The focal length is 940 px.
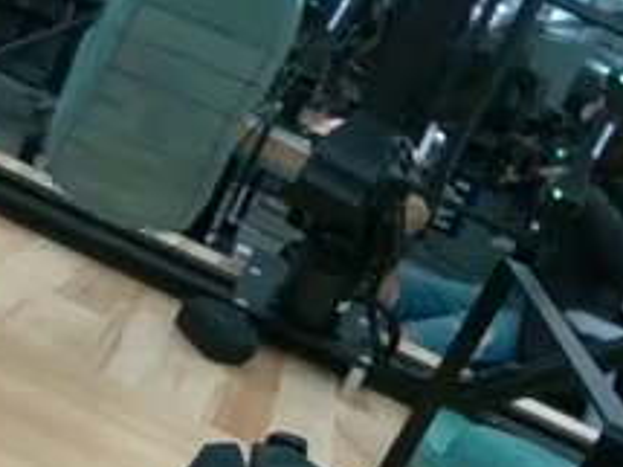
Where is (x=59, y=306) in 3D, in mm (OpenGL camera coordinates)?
(-177, -50, -640)

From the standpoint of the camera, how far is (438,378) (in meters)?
0.461

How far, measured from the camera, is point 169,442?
420 mm

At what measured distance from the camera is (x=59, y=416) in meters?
0.396

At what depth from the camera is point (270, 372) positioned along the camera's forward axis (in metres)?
0.705

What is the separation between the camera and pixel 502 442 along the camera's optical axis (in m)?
0.632

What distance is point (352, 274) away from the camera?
76.2 centimetres

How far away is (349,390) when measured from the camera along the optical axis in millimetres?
750

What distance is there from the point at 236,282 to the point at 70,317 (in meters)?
0.215

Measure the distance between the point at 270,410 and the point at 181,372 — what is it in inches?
2.64

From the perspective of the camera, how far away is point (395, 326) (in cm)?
78.7

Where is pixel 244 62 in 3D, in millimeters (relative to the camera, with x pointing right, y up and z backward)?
(-33, 80, -454)

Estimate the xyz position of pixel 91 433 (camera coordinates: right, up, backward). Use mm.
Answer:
(-96, -87, -395)

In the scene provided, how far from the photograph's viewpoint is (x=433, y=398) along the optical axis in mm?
461
